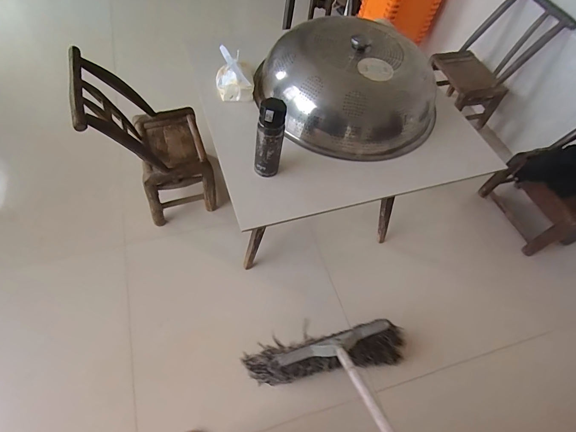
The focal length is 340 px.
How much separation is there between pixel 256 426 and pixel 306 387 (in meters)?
0.218

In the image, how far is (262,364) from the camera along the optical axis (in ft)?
3.906

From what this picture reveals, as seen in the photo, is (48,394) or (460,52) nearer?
(48,394)

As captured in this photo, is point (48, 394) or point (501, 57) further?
point (501, 57)

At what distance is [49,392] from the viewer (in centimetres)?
123.2

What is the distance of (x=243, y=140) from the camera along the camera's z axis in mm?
1309

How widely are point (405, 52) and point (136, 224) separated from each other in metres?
1.257

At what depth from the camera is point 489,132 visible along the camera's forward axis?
7.004 ft

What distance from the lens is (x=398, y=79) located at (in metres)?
0.927

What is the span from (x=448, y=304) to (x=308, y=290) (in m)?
0.723

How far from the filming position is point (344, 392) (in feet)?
3.779

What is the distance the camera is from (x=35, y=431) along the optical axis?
1.146m

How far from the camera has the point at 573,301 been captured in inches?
62.42

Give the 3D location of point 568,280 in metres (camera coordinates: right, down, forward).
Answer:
(1.290, 0.297, 1.611)

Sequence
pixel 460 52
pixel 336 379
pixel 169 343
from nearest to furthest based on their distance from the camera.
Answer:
1. pixel 336 379
2. pixel 169 343
3. pixel 460 52

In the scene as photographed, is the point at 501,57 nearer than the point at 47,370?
No

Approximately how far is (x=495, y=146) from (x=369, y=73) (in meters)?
1.668

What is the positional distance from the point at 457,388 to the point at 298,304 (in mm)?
840

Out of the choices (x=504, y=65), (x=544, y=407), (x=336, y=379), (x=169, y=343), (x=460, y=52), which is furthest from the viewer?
(x=460, y=52)

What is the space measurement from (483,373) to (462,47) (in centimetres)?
180.7

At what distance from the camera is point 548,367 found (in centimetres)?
153.4

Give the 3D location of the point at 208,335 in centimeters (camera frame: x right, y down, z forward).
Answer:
(-32.6, 48.4, 134.5)

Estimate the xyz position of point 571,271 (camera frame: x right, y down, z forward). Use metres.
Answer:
(1.314, 0.257, 1.624)
